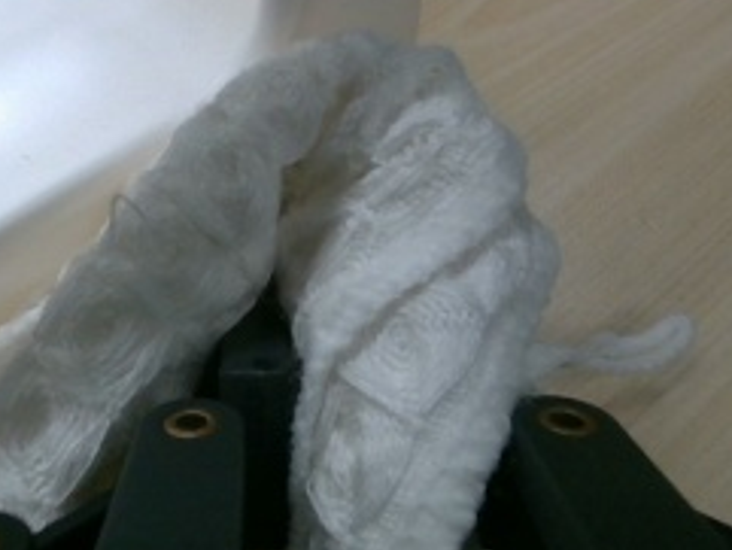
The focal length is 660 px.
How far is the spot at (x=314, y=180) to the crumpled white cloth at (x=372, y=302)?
0.020m
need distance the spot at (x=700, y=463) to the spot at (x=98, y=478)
0.121m
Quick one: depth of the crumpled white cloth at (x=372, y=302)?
0.077m
